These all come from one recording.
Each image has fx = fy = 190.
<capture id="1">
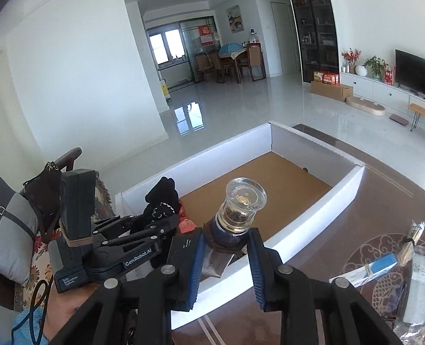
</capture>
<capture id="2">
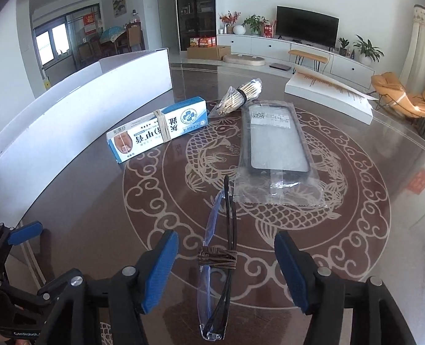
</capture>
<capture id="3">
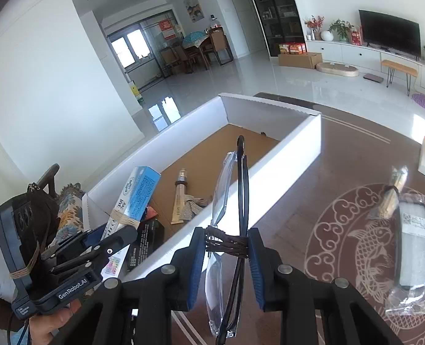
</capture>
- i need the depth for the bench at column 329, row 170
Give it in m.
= 0.3
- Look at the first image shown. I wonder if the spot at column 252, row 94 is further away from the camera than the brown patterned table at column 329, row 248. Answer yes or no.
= Yes.
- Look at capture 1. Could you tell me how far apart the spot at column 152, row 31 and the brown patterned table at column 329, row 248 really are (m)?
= 5.9
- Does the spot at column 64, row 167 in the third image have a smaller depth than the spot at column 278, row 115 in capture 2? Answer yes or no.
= No.
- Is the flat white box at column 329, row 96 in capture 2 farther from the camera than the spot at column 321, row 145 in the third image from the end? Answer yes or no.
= No.
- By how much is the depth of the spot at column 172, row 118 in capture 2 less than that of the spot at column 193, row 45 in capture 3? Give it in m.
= 3.4
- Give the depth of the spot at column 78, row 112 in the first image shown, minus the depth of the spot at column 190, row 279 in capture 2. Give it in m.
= 1.4
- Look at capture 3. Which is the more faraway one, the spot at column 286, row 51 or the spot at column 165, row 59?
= spot at column 165, row 59
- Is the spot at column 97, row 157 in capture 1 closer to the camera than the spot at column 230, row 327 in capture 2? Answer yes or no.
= No.
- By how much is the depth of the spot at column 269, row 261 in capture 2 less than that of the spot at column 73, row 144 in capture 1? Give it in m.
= 1.5
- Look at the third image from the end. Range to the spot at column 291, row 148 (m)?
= 0.5
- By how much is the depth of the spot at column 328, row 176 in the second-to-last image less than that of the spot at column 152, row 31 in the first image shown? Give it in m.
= 3.9
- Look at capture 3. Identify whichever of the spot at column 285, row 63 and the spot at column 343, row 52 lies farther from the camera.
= spot at column 285, row 63
